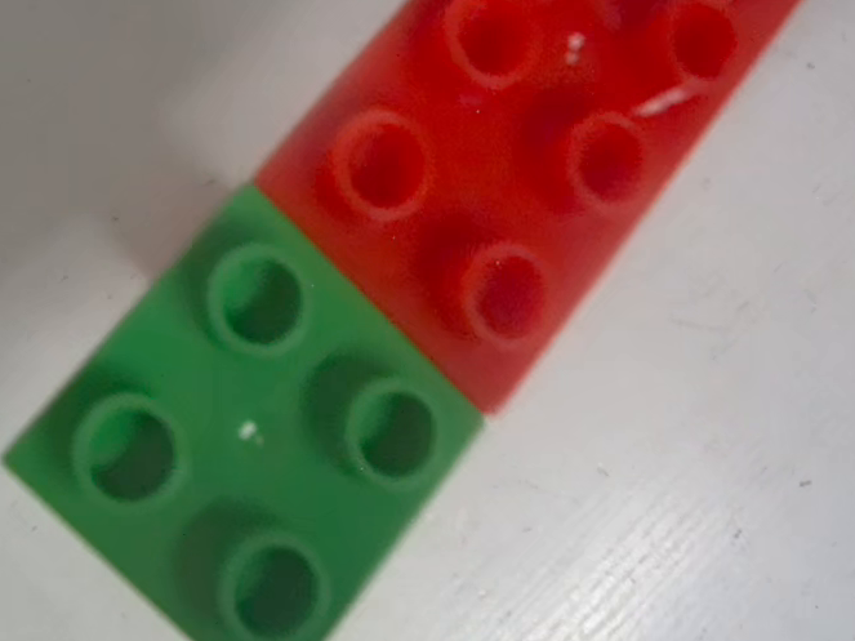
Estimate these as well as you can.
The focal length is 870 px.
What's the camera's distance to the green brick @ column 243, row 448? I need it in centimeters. 7.6 cm
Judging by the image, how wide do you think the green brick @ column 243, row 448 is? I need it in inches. 1.2 in
